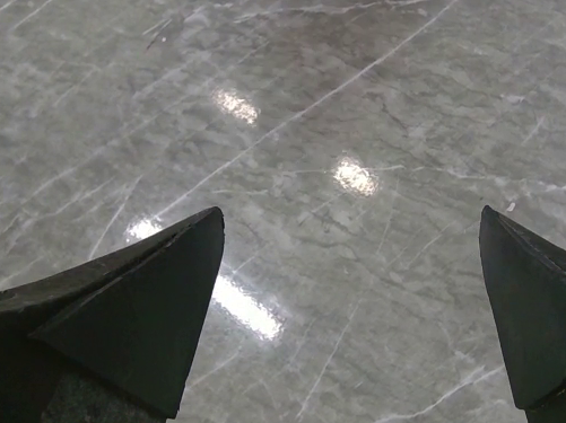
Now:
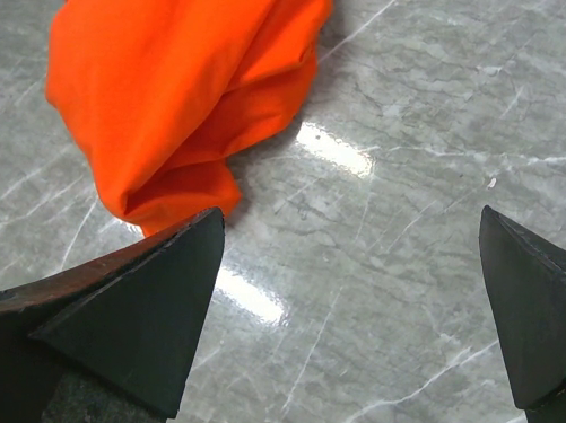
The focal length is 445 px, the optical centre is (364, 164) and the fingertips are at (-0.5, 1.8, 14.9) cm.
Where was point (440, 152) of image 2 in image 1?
[461, 175]
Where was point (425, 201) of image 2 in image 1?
[445, 221]
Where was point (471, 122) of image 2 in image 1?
[493, 147]
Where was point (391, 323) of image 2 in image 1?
[407, 338]
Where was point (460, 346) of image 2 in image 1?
[474, 365]
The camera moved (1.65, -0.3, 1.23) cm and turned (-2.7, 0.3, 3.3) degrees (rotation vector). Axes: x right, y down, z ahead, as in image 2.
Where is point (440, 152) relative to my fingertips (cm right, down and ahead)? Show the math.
Match in image 1: (461, 175)
Lens distortion: small, but the parallax is too slight for a reliable depth
Depth ≈ 31.4 cm
Right of the camera = (x - centre x) × depth / focal length = (440 - 364) × 31.4 / 445 = 5.4 cm
Down from the camera = (y - centre y) × depth / focal length = (152 - 164) × 31.4 / 445 = -0.8 cm
Offset = (right, down, depth) - fingertips = (5.4, -0.8, 31.4) - (-0.5, 1.8, 14.9) = (5.9, -2.6, 16.5) cm
Between the fingers? no
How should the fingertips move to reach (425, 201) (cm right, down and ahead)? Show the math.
Match in image 1: (445, 221)
Lens distortion: small
Without the rotation = (445, 221) rotated by (2.7, -0.3, -3.3) degrees = (445, 195)
Shift in x = 445 - 425 = 20 px
Pixels from centre = 445 - 364 = 81 px
Depth = (focal length × move right - pixels from centre × move ahead) / shift = (445 × 1.65 - 81 × 1.23) / 20 = (734.25 - 99.63) / 20 = 634.62 / 20 = 31.7 cm
Right of the camera = (x - centre x) × depth / focal length = (425 - 364) × 31.7 / 445 = 4.3 cm
Down from the camera = (y - centre y) × depth / focal length = (201 - 164) × 31.7 / 445 = 2.6 cm
Offset = (right, down, depth) - fingertips = (4.3, 2.6, 31.7) - (-0.5, 1.8, 14.9) = (4.8, 0.8, 16.8) cm
Between the fingers? no
